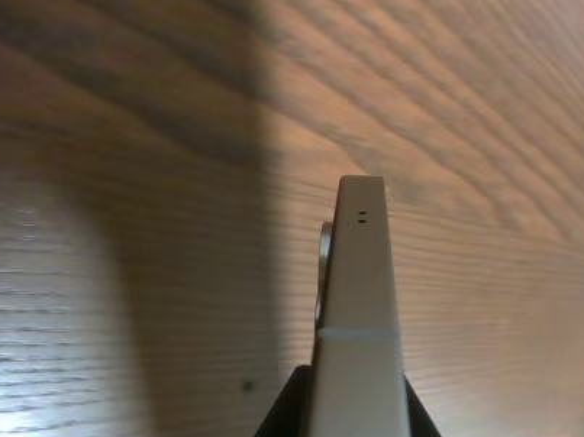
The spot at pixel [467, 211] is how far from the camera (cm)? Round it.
about 21 cm
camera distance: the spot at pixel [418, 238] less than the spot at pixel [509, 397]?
yep
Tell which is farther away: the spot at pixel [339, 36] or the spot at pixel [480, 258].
the spot at pixel [480, 258]
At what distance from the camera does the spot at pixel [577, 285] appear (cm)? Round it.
about 32 cm
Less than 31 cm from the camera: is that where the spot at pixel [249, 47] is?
yep
